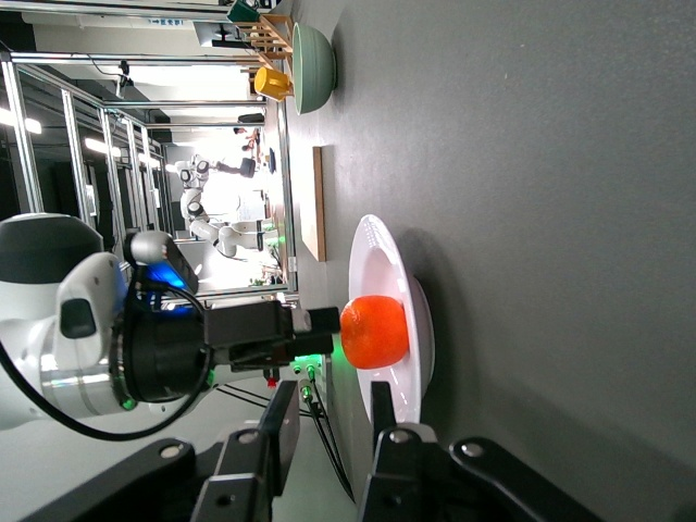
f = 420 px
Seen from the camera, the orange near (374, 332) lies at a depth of 35.4 centimeters.
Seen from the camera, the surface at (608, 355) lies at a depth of 16.8 centimeters.
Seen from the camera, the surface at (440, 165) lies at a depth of 30.7 centimeters.
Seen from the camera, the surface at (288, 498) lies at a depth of 79.1 centimeters.
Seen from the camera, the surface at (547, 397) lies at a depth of 20.8 centimeters.
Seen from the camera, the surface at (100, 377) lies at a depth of 33.9 centimeters.
